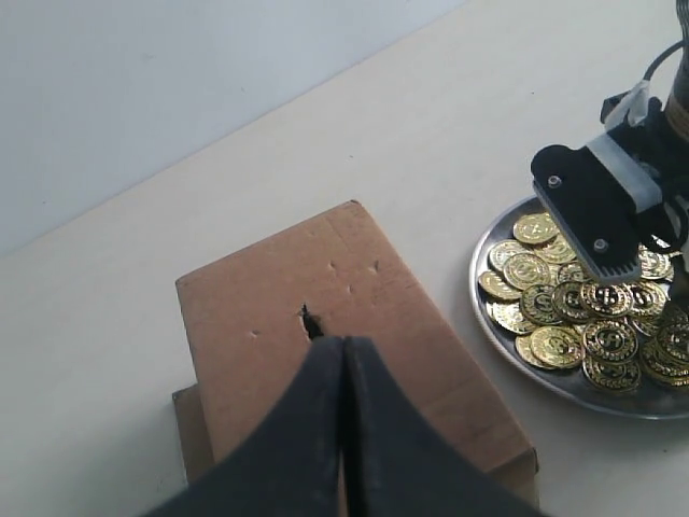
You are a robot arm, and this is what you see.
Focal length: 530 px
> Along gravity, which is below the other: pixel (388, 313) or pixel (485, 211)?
pixel (485, 211)
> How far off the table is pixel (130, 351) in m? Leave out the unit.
0.000
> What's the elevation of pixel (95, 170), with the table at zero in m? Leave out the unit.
0.038
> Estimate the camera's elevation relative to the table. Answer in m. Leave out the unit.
0.344
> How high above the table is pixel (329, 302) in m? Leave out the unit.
0.106
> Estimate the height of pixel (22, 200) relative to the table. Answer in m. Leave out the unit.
0.046
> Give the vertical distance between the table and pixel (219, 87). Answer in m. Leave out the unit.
0.058
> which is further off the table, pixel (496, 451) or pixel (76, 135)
pixel (496, 451)
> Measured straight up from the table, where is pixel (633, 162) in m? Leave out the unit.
0.135
